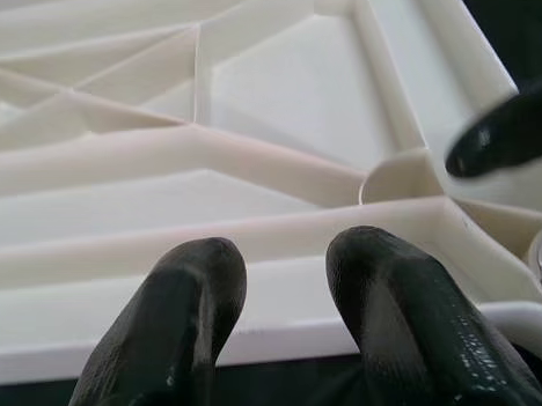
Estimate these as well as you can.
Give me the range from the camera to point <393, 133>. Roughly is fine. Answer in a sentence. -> Relative to the camera, point <393, 133> sits at a depth of 22 centimeters.
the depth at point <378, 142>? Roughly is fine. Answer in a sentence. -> Along the camera's viewing axis, point <378, 142> is 22 centimeters out.
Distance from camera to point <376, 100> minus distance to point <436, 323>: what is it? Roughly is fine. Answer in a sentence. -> The distance from the camera to point <376, 100> exceeds that to point <436, 323> by 18 centimeters.
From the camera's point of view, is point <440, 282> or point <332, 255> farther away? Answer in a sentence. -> Comparing point <440, 282> and point <332, 255>, the more distant object is point <332, 255>.
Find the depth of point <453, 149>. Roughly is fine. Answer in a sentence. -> Point <453, 149> is at a depth of 16 centimeters.
